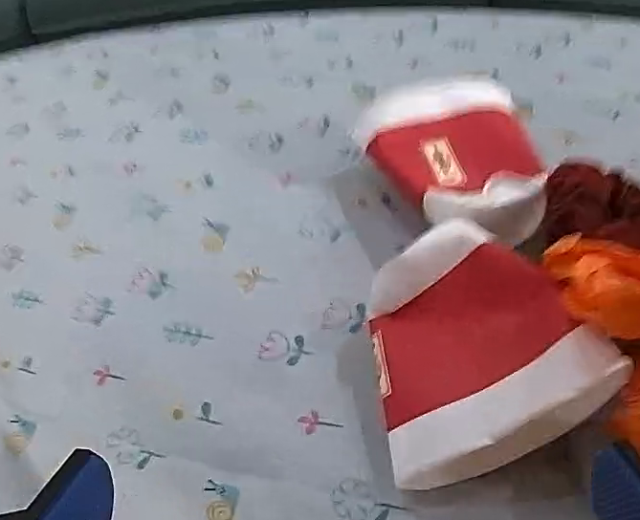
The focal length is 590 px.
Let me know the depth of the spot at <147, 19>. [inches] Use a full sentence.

The spot at <147, 19> has a depth from the camera of 30.5 inches.

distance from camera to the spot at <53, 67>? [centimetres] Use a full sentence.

The depth of the spot at <53, 67> is 42.6 centimetres.

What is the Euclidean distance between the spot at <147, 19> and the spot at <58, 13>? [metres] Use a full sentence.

Going straight from the spot at <147, 19> to the spot at <58, 13> covers 0.154 metres.

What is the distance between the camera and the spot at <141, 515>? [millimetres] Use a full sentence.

The z-distance from the camera to the spot at <141, 515> is 206 millimetres.

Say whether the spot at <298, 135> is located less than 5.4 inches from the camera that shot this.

No.

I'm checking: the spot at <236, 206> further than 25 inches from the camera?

No.

